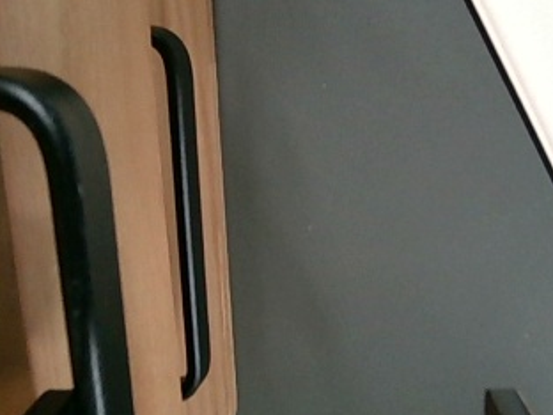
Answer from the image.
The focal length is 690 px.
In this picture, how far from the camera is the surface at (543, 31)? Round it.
35 cm
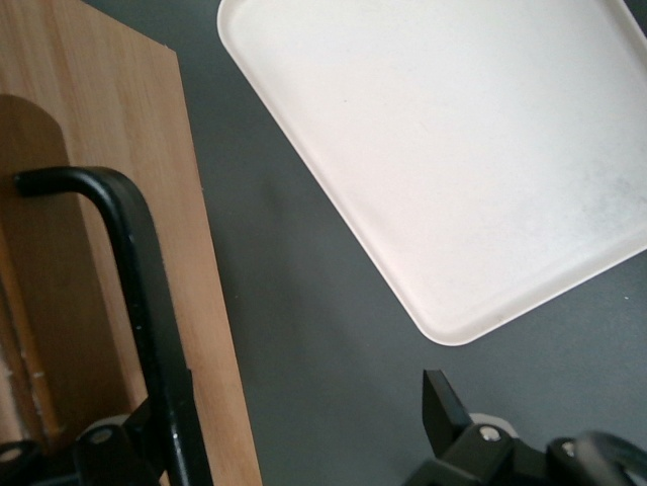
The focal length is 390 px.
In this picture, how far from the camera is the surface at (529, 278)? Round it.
35 cm
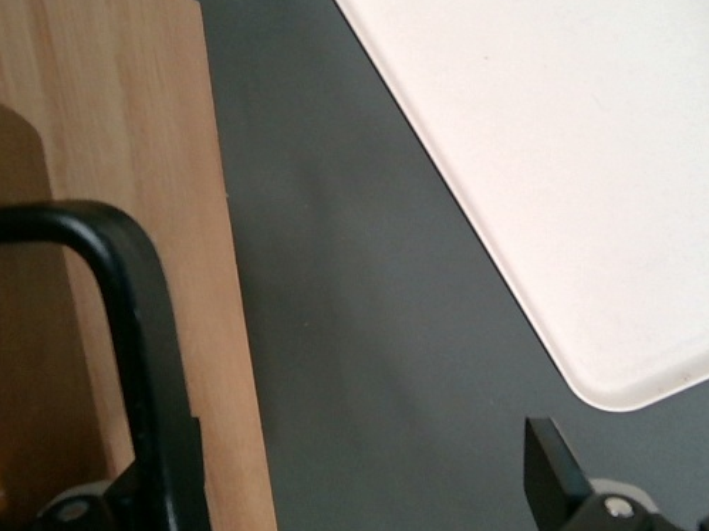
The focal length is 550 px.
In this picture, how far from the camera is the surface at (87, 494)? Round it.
11 cm
